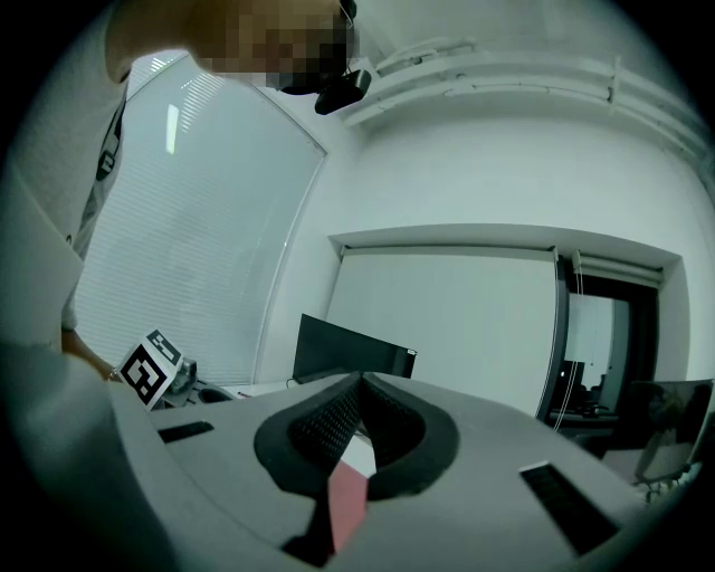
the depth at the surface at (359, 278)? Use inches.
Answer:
Roughly 45.7 in.
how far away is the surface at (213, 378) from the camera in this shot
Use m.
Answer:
Around 0.690 m.
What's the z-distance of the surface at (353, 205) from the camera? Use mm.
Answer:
Approximately 1182 mm.
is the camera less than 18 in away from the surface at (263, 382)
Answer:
no
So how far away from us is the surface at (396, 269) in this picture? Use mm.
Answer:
That's 1021 mm.
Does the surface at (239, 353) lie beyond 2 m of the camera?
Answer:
no
